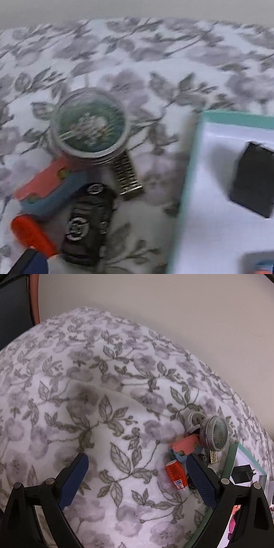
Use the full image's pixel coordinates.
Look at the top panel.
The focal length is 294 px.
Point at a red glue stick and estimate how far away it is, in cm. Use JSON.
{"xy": [33, 236], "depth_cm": 22.2}
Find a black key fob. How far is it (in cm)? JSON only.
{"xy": [88, 221], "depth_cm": 22.0}
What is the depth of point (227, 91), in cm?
31.8
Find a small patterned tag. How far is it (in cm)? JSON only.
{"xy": [126, 177], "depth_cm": 25.4}
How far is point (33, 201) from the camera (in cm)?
24.4
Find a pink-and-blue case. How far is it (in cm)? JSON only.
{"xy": [48, 187], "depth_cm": 25.0}
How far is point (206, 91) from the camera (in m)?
0.322
